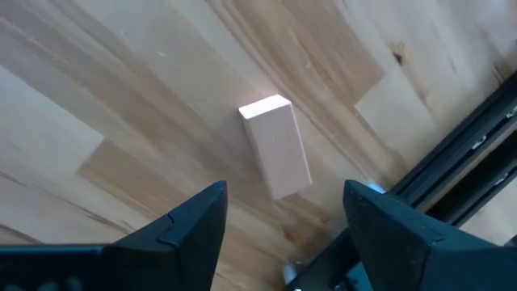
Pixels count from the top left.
Query: The tan bar closer than 0.04 meters to the fingertips? (yes/no)
Result: no
Query: Along the gripper's pointing direction, how far is the fingertip plane from the dark frame rail? Give it in metres.
Result: 0.098
Query: Please say if the dark frame rail is on the left or right of the tool.
Result: right
